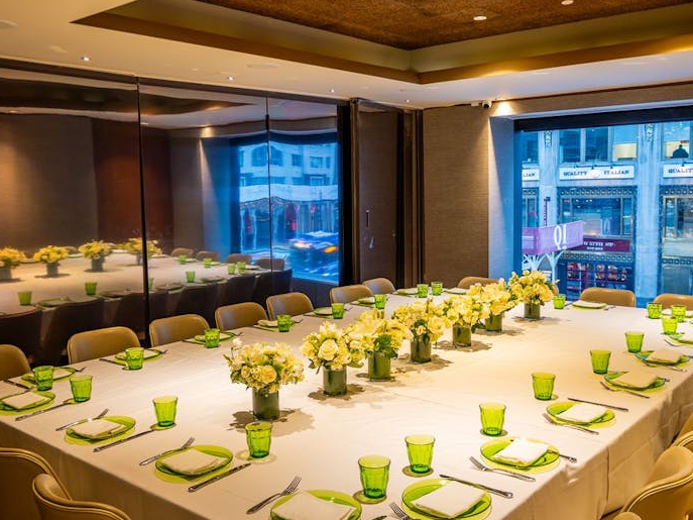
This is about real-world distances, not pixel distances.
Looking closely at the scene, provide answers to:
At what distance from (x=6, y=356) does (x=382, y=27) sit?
12.1 ft

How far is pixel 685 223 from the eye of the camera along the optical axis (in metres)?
7.13

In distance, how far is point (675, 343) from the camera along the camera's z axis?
13.0ft

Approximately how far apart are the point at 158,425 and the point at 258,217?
4.08m

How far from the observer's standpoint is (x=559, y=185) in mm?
7932

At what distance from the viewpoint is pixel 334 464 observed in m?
2.32

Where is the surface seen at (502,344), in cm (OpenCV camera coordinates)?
(90, 48, 402)

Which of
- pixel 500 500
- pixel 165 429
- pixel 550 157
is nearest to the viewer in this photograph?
pixel 500 500

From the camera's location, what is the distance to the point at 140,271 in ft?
18.5

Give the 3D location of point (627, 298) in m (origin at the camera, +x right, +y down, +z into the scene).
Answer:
(2.22, 0.30, 5.53)

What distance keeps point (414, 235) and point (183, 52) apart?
4.20 meters

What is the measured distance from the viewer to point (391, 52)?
6490mm

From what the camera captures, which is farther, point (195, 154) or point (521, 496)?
point (195, 154)

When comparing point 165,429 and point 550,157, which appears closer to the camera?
point 165,429

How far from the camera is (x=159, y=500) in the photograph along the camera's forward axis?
2.14 metres

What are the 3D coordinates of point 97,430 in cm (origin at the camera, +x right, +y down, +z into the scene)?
(-93, 64, 262)

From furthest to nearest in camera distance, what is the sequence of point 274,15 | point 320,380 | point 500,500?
point 274,15, point 320,380, point 500,500

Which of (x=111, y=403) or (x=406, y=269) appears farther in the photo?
(x=406, y=269)

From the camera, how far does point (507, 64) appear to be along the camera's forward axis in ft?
18.7

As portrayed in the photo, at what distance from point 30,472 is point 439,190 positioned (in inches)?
242

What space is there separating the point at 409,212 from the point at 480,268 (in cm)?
106

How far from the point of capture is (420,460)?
223 centimetres

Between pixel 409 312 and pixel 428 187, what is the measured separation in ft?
15.2
